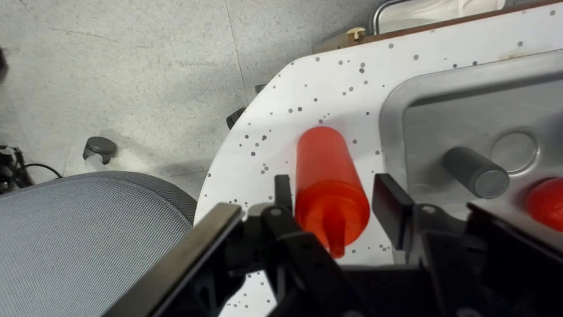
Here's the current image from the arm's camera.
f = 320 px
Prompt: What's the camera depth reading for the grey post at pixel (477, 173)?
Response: 238 mm

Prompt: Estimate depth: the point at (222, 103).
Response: 770 mm

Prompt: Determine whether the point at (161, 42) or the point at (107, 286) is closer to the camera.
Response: The point at (107, 286)

